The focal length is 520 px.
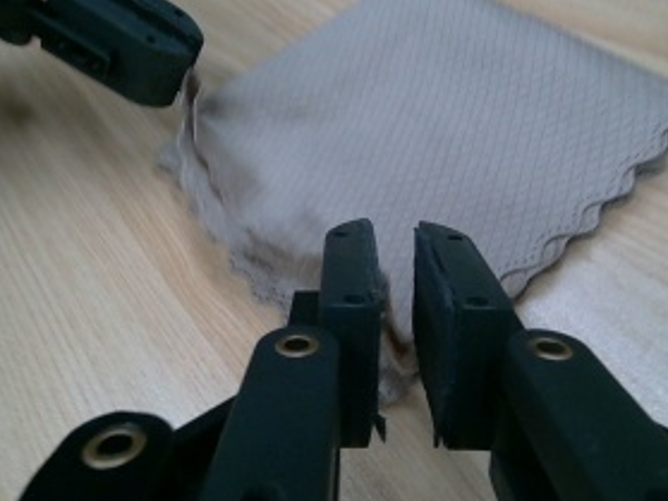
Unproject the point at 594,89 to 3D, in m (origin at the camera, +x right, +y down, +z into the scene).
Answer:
(0.078, -0.048, 0.152)

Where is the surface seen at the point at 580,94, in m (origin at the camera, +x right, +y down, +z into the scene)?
(0.074, -0.047, 0.153)

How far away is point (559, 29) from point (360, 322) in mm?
141

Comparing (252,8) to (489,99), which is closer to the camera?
(489,99)

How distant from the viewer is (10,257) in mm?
177

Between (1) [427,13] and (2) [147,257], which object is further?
(1) [427,13]

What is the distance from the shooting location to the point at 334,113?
17.4 cm

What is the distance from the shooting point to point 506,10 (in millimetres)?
173

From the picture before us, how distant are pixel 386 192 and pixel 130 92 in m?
0.08

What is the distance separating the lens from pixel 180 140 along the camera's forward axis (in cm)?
18.0

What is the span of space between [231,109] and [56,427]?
112 millimetres

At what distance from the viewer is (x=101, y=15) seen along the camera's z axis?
0.476ft

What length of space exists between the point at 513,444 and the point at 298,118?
0.439 feet

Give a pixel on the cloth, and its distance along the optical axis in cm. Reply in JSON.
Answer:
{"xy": [465, 116], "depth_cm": 16.1}

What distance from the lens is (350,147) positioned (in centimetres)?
16.5

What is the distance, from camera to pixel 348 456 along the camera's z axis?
4.52 inches

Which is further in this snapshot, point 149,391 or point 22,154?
point 22,154

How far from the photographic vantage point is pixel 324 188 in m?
0.16
